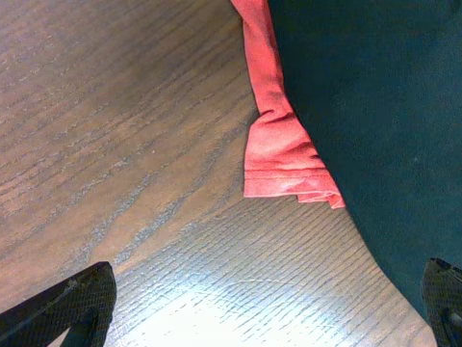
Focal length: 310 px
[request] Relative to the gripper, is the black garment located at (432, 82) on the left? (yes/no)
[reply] No
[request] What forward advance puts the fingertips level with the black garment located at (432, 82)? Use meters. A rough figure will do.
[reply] 0.18
